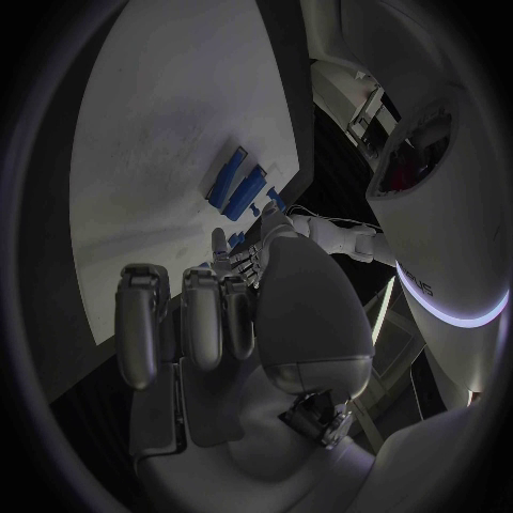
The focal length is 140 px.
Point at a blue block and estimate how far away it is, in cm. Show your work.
Location: (245, 195)
Edges: (237, 187), (253, 199)
Size in the image = √((253 - 237)² + (199 - 187)²) = 20 px
True size ≈ 2.3 cm
Depth = focal length · true size / size in the image = 140 · 2.3 / 20 = 16.1 cm
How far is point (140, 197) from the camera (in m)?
0.087
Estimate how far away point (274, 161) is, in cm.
21.2
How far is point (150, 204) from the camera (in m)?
0.100
